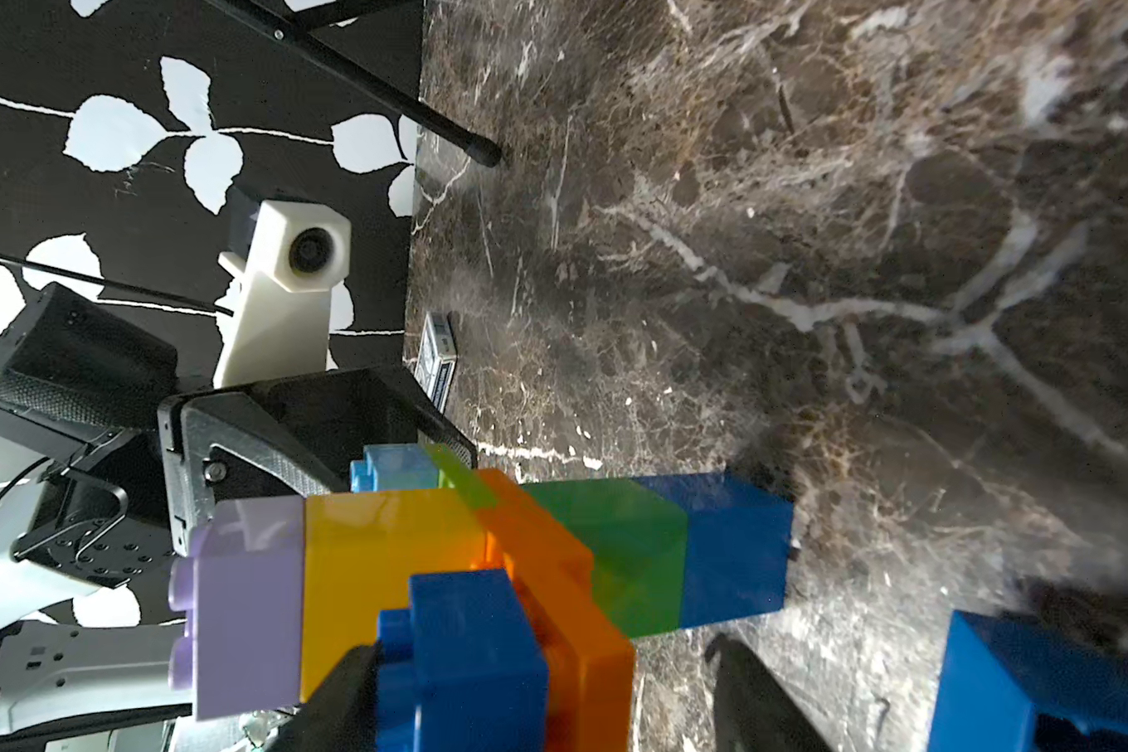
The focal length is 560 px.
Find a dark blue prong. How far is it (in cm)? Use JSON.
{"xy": [465, 685], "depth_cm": 8.0}
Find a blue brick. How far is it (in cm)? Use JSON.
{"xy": [1102, 737], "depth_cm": 9.2}
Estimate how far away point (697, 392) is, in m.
0.209
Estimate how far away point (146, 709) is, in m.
0.493
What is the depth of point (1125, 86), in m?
0.103
